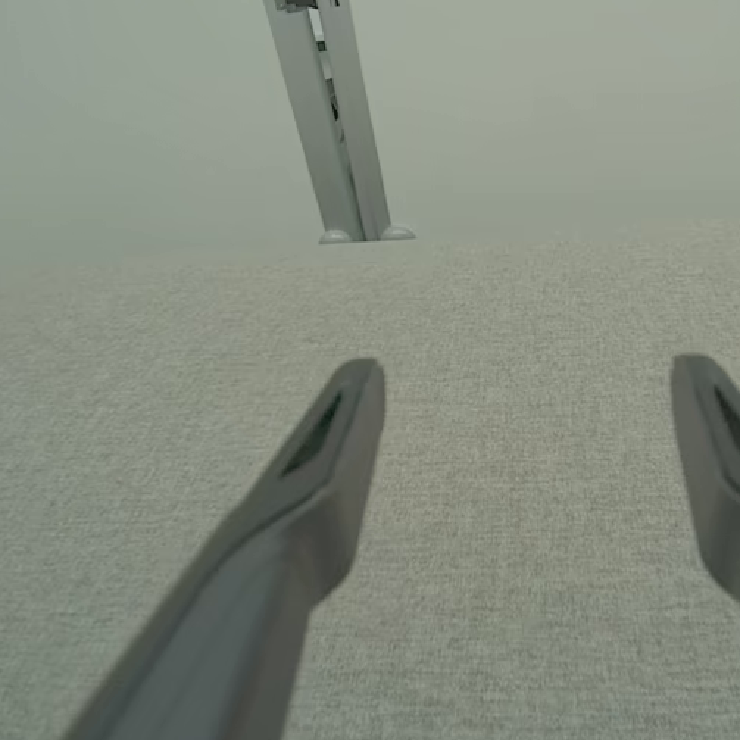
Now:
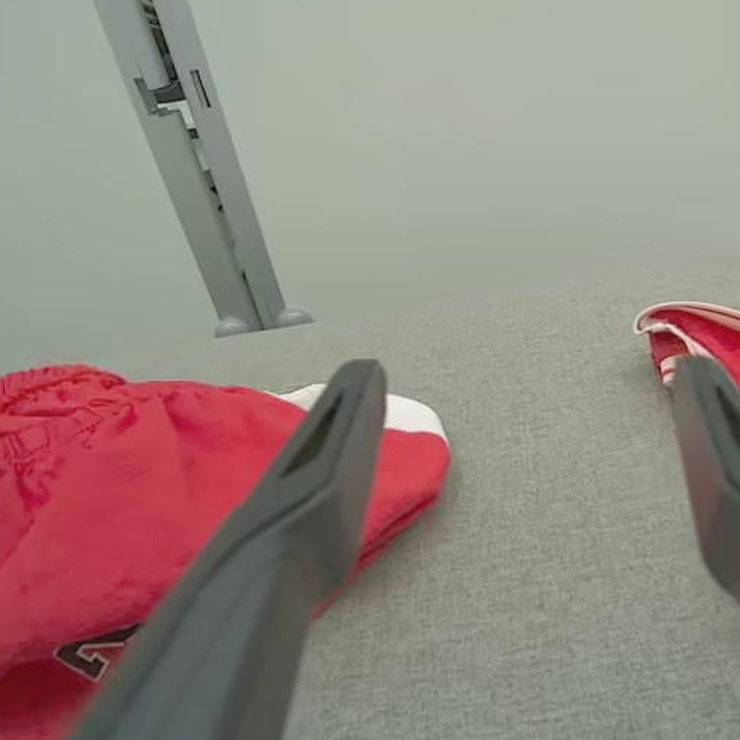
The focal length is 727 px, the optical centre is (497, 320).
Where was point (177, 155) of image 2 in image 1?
[300, 55]
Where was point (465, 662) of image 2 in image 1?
[608, 611]
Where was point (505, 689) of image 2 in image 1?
[653, 646]
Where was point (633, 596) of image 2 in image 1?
out of view
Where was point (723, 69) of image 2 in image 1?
out of view
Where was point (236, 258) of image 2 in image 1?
[346, 168]
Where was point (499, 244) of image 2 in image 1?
[616, 182]
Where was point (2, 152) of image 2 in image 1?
[127, 37]
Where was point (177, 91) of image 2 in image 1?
out of view
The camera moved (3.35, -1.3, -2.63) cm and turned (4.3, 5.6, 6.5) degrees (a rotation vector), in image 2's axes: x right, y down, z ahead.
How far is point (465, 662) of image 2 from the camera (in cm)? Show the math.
Match in image 1: (608, 611)
Lens distortion: small
Corrected for the turn = (608, 611) rotated by (-4.3, -5.6, -6.5) degrees = (575, 661)
Disparity in x = 575 - 465 = 110 px
Pixels from centre = 575 - 497 = 78 px
Depth = (focal length * move right - pixels from centre * move ahead) / disparity = (727 * 3.35 - 78 * (-2.63)) / 110 = (2435.45 - (-205.14)) / 110 = 2640.59 / 110 = 24.0 cm
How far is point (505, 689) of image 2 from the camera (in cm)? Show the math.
Match in image 1: (653, 646)
Lens distortion: small
Corrected for the turn = (653, 646) rotated by (-4.3, -5.6, -6.5) degrees = (624, 691)
Disparity in x = 624 - 505 = 119 px
Pixels from centre = 624 - 497 = 127 px
Depth = (focal length * move right - pixels from centre * move ahead) / disparity = (727 * 3.35 - 127 * (-2.63)) / 119 = (2435.45 - (-334.01)) / 119 = 2769.46 / 119 = 23.3 cm
